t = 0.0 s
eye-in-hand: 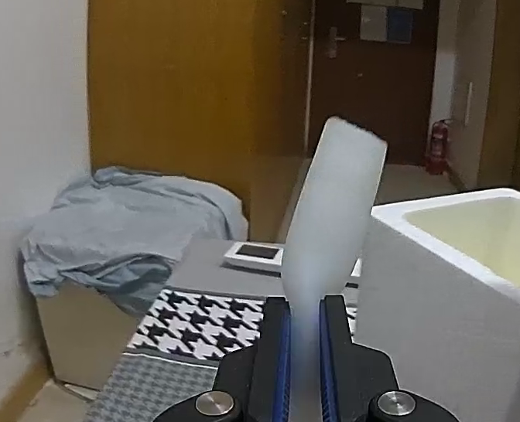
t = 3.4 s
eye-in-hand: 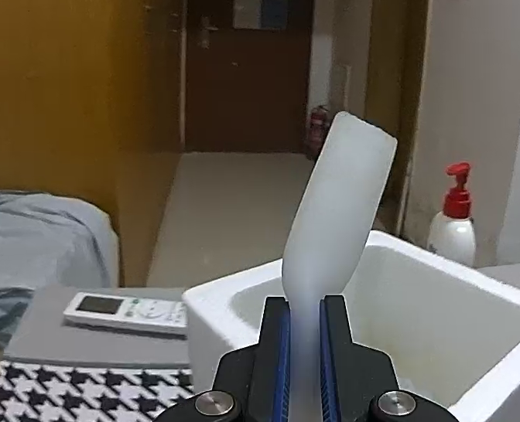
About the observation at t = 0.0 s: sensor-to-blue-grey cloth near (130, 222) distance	1332 mm
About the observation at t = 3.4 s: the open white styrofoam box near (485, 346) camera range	289 mm
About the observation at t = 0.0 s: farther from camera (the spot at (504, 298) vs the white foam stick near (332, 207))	The spot at (504, 298)
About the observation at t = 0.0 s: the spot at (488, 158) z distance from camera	2804 mm
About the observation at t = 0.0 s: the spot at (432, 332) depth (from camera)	294 mm
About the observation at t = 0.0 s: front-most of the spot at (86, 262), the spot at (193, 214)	The spot at (86, 262)
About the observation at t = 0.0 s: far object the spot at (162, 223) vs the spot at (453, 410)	The spot at (162, 223)
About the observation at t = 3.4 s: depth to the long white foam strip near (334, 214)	131 mm
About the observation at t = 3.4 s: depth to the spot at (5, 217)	1286 mm
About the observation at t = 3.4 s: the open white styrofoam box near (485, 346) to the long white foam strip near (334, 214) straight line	225 mm
